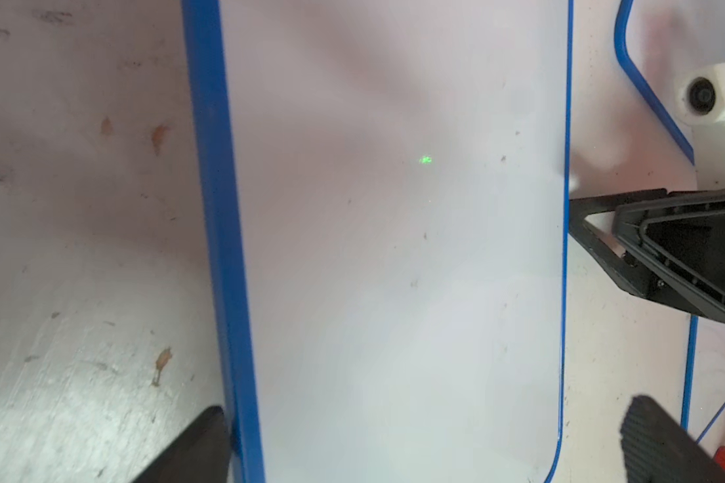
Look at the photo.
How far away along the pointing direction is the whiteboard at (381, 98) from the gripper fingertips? 10.4 centimetres
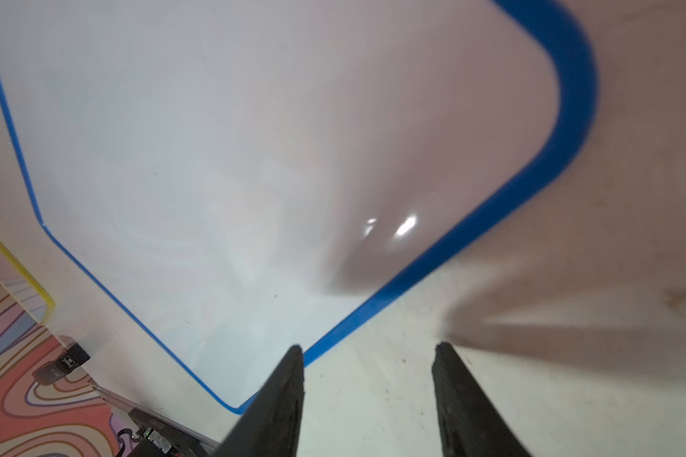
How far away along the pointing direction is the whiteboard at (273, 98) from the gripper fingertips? 2.8 centimetres
